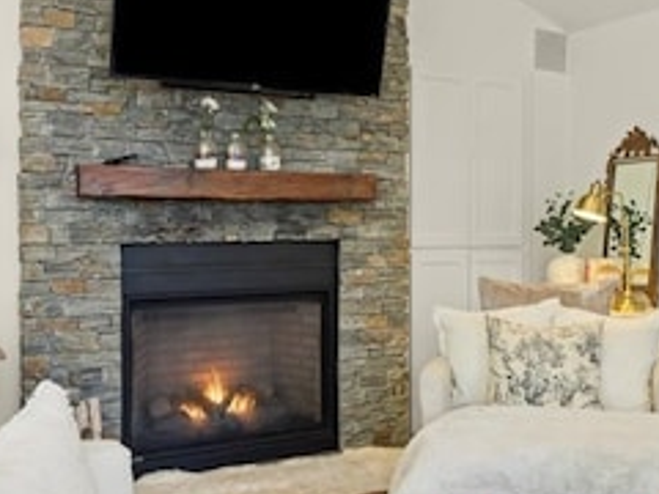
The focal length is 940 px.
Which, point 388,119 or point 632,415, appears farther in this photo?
point 388,119

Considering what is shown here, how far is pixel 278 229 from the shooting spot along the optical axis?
473 cm

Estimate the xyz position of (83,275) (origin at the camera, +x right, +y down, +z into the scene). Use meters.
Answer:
(-1.02, 0.12, 4.41)

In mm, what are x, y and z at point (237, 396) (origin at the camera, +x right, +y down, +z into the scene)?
(-416, 728, 4783)

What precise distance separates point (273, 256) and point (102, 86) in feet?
3.53

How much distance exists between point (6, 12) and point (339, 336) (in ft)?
6.70

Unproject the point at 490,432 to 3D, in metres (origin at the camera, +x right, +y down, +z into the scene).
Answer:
(0.53, 0.61, 3.04)

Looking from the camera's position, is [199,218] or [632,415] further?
[199,218]

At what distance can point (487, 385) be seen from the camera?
137 inches

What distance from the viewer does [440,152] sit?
4.98 meters

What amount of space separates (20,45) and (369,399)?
2.26 meters

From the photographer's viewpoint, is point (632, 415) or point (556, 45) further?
point (556, 45)

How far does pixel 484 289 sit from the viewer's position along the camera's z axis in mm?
3890

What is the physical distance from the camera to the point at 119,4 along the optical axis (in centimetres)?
418

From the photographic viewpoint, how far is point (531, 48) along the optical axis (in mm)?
5139

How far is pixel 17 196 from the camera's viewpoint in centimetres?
432

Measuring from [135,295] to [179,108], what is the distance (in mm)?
870

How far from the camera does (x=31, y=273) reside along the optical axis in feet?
14.2

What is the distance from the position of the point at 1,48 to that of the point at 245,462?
2.13 meters

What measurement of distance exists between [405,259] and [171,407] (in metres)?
1.32

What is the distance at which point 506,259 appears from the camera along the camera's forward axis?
202 inches
